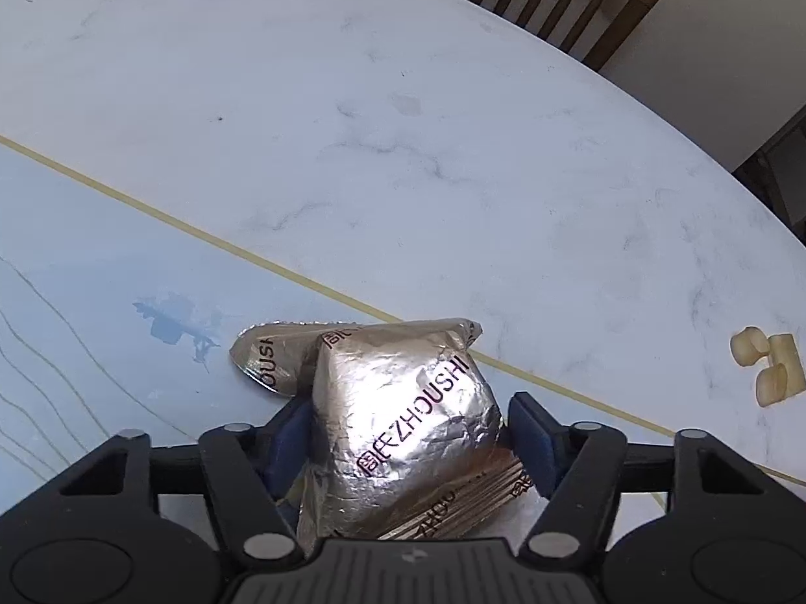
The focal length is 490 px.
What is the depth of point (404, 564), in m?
0.06
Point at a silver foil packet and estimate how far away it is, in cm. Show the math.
Location: (408, 415)
Opposite edges: (312, 441), (500, 420)
Span in the image = sqrt((500 - 312)^2 + (441 - 420)^2) = 189 px
Real span ≈ 5.6 cm
Depth = focal length * real span / span in the image = 490 * 5.6 / 189 = 14.5 cm
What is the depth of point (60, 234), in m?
0.17
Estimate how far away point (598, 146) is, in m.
0.32
